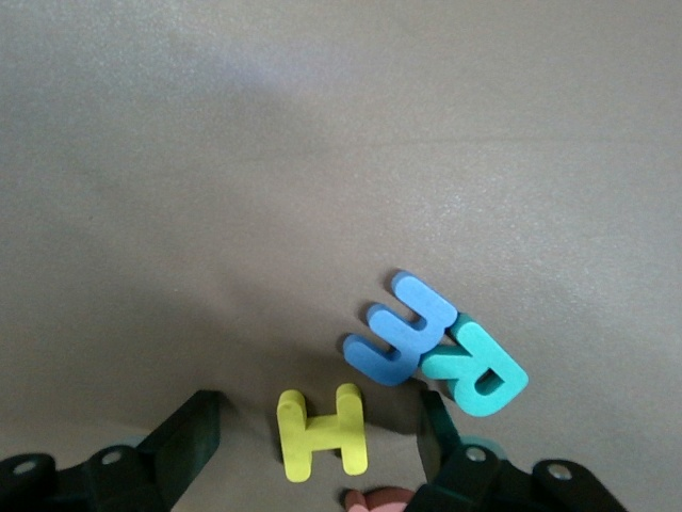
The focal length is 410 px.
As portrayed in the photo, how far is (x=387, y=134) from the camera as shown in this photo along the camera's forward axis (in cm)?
13.0

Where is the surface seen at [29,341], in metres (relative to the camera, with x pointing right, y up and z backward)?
(-0.104, -0.027, -0.135)

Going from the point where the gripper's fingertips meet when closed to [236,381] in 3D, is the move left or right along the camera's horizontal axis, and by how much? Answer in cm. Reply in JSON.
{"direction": "left", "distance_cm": 2.7}

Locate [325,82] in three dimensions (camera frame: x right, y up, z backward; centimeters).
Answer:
(-0.6, 5.4, -12.6)

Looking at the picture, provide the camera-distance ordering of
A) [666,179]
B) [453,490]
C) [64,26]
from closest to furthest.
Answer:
[453,490] → [64,26] → [666,179]

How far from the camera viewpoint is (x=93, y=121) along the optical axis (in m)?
0.123

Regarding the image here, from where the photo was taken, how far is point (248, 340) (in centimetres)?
14.1

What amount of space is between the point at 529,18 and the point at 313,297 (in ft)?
0.363

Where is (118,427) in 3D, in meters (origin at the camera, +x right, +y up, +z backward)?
(-0.079, -0.058, -0.143)

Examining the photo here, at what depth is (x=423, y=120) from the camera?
13.0cm

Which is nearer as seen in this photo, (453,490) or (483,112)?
(453,490)

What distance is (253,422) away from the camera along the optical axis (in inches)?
5.78

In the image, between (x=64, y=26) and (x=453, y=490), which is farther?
(x=64, y=26)

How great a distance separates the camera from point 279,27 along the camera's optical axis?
122 millimetres

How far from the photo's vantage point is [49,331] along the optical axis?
0.135 meters

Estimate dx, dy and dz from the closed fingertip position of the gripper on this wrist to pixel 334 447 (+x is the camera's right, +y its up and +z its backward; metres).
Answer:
(0.007, -0.003, 0.021)

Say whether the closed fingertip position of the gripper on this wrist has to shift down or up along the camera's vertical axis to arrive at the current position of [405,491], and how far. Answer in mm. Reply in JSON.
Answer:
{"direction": "down", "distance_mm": 25}

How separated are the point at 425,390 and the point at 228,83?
0.401ft

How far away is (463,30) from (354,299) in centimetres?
9.1

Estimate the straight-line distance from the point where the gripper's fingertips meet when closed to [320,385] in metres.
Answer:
0.026

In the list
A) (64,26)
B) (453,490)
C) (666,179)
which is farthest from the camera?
(666,179)

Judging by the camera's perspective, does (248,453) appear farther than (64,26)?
Yes

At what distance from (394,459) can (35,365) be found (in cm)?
12.9

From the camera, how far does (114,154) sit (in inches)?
4.95

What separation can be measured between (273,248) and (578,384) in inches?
4.82

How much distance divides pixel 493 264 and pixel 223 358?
0.098m

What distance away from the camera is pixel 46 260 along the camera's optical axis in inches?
5.13
